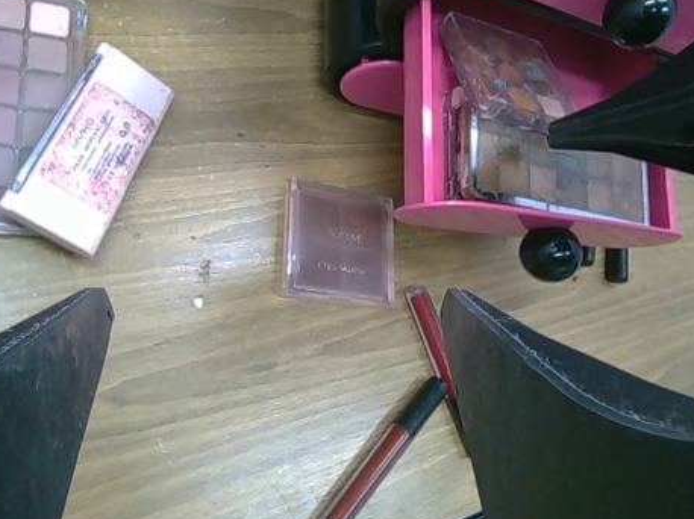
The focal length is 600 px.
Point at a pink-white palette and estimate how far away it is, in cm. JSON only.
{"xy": [91, 147], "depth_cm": 28.2}
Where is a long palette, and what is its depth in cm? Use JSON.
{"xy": [0, 90], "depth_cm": 28.8}
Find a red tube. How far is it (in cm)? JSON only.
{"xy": [382, 459], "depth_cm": 31.2}
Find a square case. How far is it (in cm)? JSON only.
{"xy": [337, 238], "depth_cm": 34.0}
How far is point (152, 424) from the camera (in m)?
0.28
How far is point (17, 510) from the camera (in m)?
0.10
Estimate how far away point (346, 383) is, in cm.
32.7
